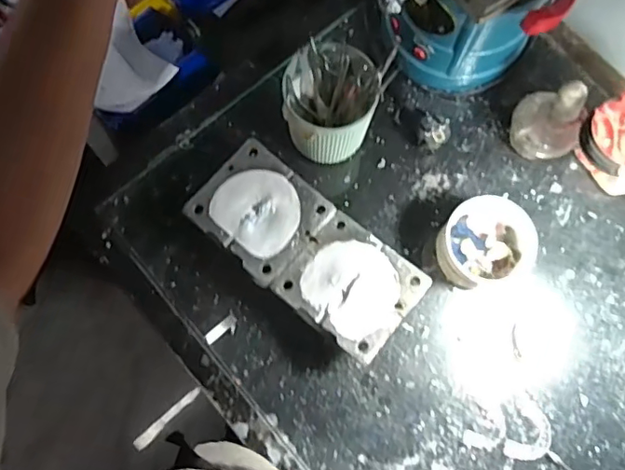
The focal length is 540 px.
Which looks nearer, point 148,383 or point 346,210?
point 346,210

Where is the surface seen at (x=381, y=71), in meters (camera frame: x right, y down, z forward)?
(0.068, -0.162, 0.533)

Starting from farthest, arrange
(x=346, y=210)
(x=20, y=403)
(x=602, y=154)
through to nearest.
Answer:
(x=20, y=403) → (x=346, y=210) → (x=602, y=154)

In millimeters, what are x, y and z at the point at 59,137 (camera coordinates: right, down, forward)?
(-173, -66, 367)

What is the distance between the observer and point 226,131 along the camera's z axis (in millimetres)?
649

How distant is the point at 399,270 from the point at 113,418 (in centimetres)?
98.0

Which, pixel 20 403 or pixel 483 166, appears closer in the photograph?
pixel 483 166

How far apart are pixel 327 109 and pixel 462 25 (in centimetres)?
16.2

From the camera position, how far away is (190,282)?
611mm

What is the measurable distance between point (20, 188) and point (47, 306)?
1.00m

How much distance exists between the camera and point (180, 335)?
59.5 cm

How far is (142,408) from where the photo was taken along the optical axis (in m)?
1.27

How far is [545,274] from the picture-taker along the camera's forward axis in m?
0.61

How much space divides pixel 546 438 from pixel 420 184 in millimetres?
305

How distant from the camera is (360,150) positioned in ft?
2.11

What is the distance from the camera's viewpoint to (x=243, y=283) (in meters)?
0.61

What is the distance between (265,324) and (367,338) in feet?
0.40

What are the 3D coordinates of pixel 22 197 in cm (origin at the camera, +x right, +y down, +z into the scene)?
(-19.0, -2.5, 35.2)

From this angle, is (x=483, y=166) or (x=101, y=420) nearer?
(x=483, y=166)

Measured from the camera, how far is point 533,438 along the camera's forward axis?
1.865 ft

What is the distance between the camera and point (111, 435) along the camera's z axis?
49.49 inches

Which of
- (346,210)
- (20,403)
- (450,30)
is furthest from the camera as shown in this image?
(20,403)

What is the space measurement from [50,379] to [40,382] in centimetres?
2.2
